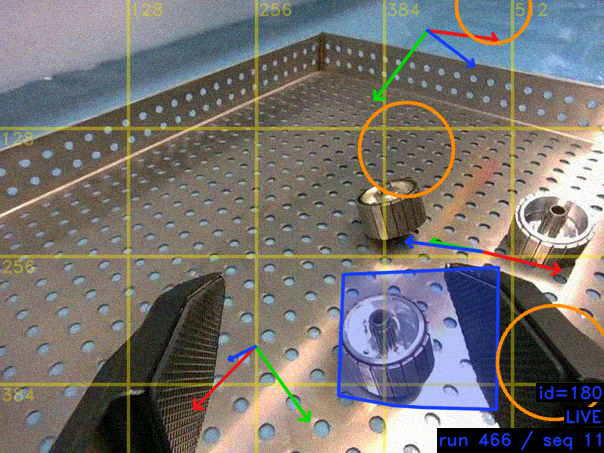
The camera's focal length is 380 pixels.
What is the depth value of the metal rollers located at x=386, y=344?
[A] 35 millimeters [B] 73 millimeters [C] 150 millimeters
C
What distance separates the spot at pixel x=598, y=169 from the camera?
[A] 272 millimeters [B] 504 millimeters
A
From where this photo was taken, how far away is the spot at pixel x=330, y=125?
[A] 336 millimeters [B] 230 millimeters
A
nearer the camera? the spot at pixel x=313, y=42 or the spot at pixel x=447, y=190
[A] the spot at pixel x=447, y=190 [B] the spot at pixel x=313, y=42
A
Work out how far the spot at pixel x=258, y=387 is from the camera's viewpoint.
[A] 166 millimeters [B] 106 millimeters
A
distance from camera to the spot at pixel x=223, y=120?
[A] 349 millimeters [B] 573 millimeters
A
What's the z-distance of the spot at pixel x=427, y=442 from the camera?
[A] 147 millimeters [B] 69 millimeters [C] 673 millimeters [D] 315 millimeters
A
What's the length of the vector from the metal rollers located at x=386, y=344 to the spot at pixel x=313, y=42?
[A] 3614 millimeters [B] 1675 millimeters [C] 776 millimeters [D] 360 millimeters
D
